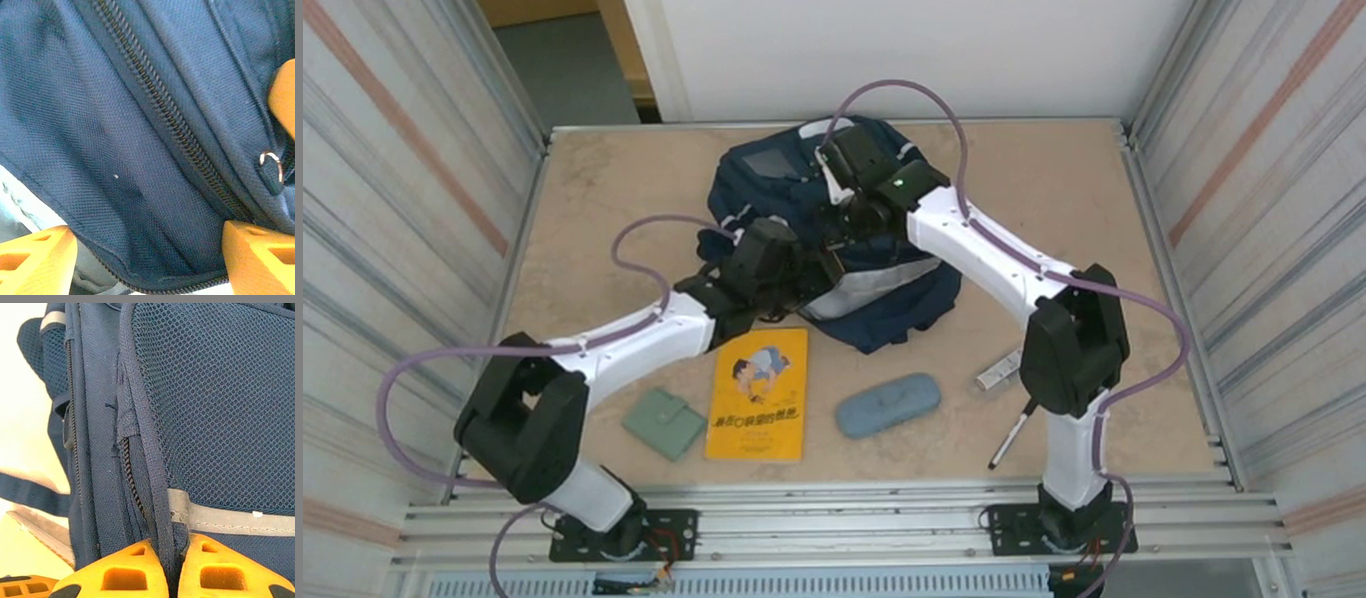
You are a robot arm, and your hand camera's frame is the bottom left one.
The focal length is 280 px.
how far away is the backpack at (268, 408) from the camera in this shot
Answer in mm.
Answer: 126 millimetres.
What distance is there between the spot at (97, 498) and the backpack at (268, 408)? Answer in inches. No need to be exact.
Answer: Around 3 inches.
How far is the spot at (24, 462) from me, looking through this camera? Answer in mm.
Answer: Depth: 307 millimetres.
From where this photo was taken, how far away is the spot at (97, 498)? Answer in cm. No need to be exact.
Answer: Approximately 12 centimetres.
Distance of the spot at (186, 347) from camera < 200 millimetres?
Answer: yes
